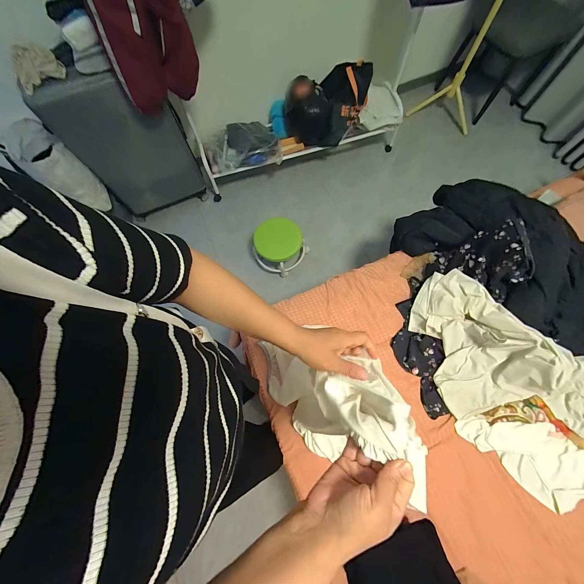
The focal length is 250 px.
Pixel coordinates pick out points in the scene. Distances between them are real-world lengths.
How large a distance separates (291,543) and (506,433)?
0.763 metres

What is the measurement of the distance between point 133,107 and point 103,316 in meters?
1.289

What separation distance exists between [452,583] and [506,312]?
0.665 meters

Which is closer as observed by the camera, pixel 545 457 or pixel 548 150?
pixel 545 457

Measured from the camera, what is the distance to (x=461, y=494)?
26.27 inches

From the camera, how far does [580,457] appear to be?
2.182 feet

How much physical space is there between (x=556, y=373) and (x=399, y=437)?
2.012 ft

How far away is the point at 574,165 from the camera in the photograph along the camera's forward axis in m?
1.611

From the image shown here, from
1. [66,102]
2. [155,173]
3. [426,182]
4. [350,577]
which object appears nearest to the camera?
[350,577]

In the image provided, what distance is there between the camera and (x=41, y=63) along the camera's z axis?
0.952 metres

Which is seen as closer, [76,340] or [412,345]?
[76,340]

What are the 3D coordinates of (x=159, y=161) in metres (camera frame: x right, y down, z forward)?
(-0.696, -0.683, 1.310)

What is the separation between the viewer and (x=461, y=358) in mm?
718

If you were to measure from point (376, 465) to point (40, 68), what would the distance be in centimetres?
163.5

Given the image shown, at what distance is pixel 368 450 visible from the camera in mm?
273

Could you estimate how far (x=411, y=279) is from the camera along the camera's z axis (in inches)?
33.11

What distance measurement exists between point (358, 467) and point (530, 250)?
731 mm

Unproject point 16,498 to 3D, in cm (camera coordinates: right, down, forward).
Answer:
(-14.9, 11.2, 13.5)

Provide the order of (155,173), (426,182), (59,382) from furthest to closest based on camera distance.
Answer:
(426,182) > (155,173) > (59,382)

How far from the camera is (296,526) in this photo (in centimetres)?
25.0

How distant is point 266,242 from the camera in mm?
1359

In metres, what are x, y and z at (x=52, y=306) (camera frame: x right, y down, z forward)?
(-0.160, 0.010, 0.167)

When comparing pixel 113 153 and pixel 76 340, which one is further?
pixel 113 153
